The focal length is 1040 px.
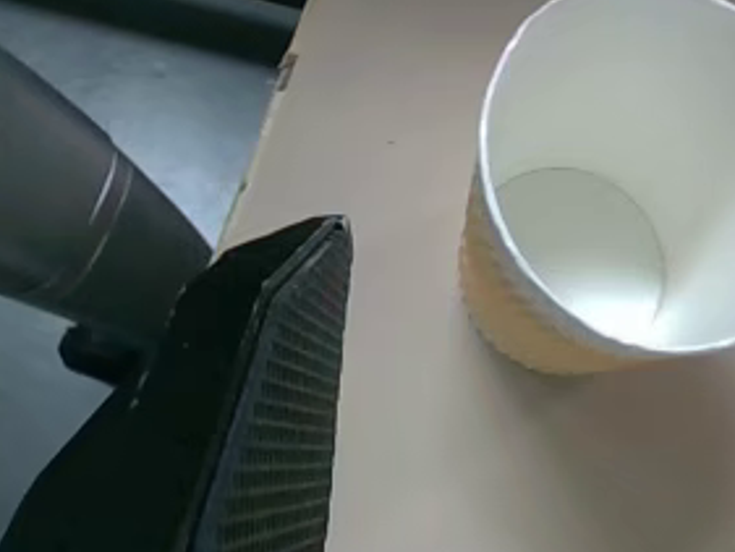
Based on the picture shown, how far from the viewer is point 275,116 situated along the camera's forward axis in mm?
270

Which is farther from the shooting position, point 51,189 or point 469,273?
point 51,189

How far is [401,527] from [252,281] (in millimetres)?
175

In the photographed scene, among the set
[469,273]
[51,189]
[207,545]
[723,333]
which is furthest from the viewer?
[51,189]

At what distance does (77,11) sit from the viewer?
1105 mm

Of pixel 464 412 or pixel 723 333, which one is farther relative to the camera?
pixel 464 412

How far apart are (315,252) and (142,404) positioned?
0.081 feet

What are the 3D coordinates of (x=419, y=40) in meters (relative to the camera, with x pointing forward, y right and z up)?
(0.278, 0.014, 0.064)

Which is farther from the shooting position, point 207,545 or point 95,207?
point 95,207

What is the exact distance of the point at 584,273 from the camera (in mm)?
266

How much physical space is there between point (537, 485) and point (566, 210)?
0.070m

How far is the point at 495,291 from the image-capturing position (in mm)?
208

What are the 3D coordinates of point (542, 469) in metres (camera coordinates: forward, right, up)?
(0.254, 0.043, -0.046)

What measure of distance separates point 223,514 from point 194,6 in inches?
43.69

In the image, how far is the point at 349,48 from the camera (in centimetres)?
27.5

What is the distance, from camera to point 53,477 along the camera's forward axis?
7.0 cm

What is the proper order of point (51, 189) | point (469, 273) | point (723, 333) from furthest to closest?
point (51, 189) > point (469, 273) > point (723, 333)

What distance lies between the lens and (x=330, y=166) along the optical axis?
267 millimetres

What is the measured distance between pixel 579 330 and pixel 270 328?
0.115m

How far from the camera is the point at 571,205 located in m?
0.270

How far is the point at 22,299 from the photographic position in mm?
485

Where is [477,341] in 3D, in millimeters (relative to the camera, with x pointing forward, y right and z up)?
(260, 28, -16)

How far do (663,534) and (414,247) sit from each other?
93 millimetres
